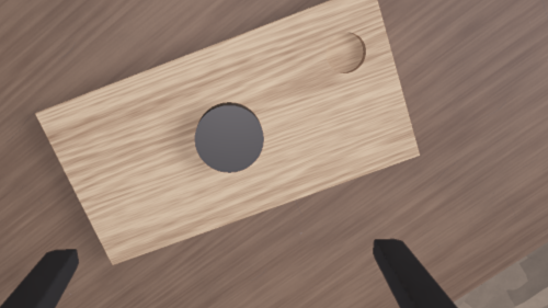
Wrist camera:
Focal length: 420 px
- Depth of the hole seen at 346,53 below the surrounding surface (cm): 0.5
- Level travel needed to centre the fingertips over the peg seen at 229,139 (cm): 1.0
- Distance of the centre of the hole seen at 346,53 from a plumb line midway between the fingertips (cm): 7.3
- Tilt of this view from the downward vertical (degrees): 17
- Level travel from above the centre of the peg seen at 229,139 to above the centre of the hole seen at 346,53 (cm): 7.8
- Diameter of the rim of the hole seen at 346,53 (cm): 2.2
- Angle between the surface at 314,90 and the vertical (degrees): 90
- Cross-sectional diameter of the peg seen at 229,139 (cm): 3.7
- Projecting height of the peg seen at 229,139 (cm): 1.2
